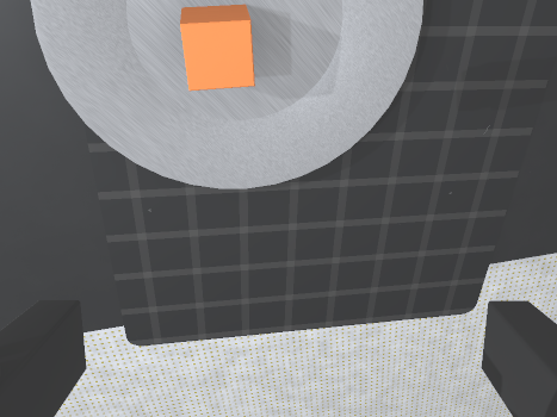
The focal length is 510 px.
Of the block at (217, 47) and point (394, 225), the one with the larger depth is point (394, 225).
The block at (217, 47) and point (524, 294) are 1.96 m apart.
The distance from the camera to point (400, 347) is 2.01 m.
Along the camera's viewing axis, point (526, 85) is 0.39 m out.
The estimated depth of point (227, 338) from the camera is 1.85 m.
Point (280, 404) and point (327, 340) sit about 0.40 m from each other.
